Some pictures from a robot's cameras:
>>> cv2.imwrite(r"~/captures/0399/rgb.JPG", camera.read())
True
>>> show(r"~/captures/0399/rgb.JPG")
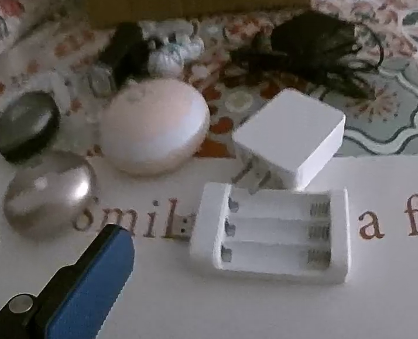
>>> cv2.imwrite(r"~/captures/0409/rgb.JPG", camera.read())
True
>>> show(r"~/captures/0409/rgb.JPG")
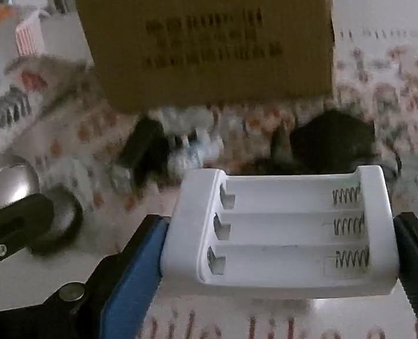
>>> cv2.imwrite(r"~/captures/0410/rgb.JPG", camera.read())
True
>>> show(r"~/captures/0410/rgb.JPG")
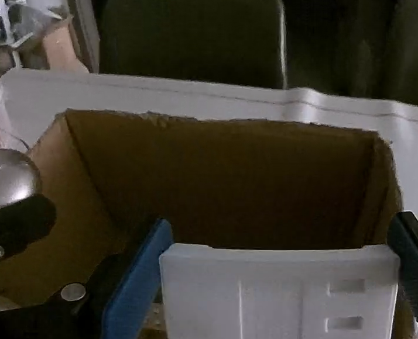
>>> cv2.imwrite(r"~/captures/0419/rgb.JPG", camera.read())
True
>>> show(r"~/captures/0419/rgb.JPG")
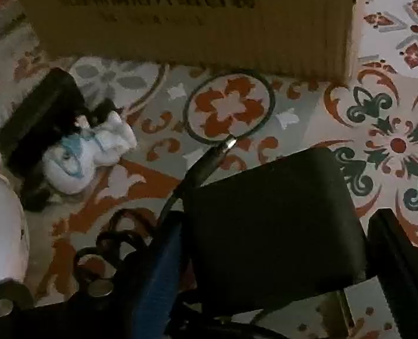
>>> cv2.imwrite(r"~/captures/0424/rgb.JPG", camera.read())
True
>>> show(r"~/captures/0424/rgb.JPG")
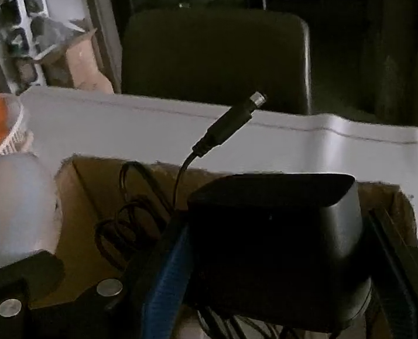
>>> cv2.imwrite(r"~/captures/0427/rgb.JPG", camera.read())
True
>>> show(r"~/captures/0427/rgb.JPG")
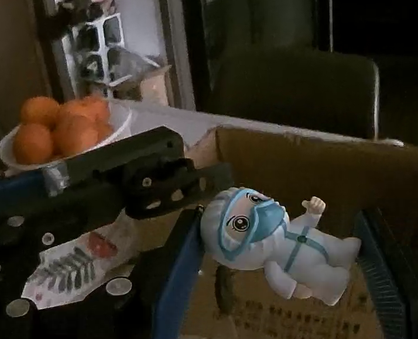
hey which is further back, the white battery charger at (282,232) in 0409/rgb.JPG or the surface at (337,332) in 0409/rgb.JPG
the surface at (337,332) in 0409/rgb.JPG
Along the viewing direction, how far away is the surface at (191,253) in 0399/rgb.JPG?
165 millimeters
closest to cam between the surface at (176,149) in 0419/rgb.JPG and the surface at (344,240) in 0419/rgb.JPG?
the surface at (344,240) in 0419/rgb.JPG
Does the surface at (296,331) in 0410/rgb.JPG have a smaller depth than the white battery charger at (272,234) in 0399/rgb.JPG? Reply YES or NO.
YES
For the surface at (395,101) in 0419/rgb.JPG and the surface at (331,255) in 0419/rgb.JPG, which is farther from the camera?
the surface at (395,101) in 0419/rgb.JPG
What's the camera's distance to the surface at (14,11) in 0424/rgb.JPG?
1477 millimeters
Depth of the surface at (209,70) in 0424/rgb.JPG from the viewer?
584 millimeters
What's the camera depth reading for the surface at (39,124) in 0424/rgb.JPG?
603 millimeters
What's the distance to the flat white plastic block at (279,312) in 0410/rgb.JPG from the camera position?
102 millimeters
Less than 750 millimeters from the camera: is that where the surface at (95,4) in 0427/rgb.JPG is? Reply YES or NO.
NO
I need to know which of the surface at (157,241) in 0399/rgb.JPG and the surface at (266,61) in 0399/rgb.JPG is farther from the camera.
the surface at (266,61) in 0399/rgb.JPG
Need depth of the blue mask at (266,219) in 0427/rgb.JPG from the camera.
104 millimeters
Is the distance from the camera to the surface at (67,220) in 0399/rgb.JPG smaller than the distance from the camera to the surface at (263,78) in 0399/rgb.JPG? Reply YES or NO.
YES
